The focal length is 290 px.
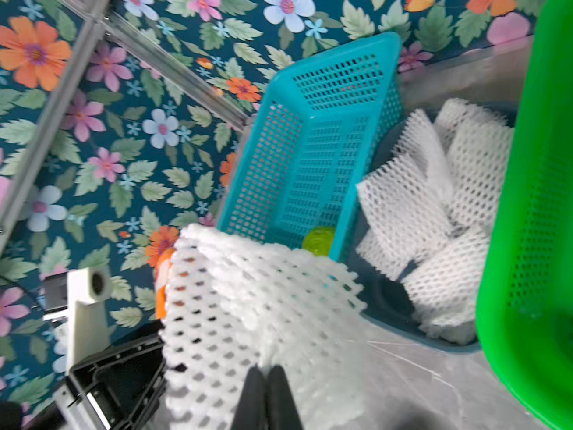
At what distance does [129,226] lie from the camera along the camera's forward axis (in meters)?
0.67

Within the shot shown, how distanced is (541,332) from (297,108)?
0.47m

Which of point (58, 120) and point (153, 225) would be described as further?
point (153, 225)

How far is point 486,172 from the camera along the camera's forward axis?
0.30 meters

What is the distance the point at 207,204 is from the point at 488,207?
0.66 metres

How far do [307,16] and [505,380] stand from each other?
47.8cm

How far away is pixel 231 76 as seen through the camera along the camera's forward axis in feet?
2.14

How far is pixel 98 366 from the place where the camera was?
0.684 ft

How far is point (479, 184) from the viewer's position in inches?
11.97

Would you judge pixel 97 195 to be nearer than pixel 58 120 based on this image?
No

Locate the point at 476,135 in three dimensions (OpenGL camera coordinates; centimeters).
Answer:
(18.4, 7.3, -31.0)

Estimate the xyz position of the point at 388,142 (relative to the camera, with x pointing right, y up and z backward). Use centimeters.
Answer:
(12.8, 8.7, -39.3)

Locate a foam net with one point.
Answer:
(255,299)

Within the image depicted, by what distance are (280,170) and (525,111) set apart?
14.95 inches

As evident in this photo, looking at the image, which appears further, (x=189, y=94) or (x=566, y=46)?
(x=189, y=94)

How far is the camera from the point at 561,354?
10.93 inches

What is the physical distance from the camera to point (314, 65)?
0.48m

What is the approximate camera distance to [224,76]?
65.9 centimetres
